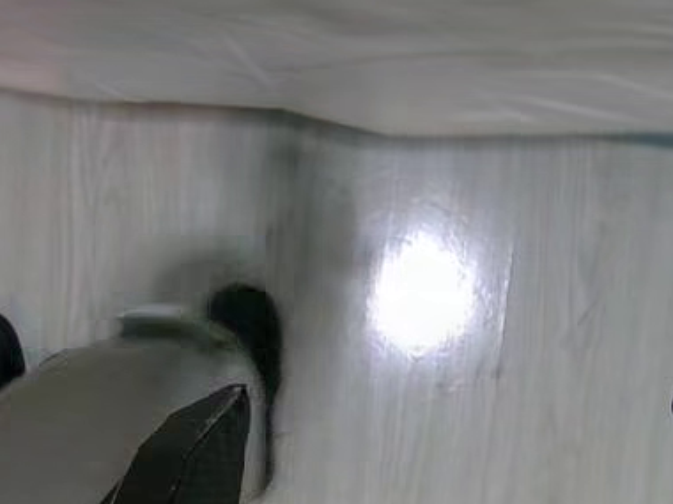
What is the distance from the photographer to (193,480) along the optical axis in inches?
3.36

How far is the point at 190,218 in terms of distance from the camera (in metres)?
0.611

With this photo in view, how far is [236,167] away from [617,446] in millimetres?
405

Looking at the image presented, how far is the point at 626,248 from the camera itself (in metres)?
0.605

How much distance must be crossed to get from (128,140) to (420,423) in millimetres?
337

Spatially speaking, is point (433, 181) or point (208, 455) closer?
point (208, 455)

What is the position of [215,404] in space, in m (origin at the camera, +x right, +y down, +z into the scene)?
(-0.017, 0.022, 0.104)

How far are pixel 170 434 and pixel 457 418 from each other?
54.7cm

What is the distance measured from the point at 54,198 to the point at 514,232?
38.2 cm

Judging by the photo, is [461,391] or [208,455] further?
[461,391]

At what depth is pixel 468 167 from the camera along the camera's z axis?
606 millimetres

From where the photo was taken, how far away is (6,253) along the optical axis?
0.628 m

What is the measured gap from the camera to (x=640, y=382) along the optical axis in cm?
59.8

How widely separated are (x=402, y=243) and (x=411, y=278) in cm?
3.1

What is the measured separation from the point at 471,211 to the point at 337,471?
25.5 centimetres

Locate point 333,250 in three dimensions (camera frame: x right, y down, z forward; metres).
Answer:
(-0.001, -0.001, 0.609)

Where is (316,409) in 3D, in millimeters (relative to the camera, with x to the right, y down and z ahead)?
(-17, 138, 622)

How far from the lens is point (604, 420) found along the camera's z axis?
60.2 centimetres

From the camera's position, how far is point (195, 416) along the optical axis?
0.100 m

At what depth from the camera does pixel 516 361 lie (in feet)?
1.993
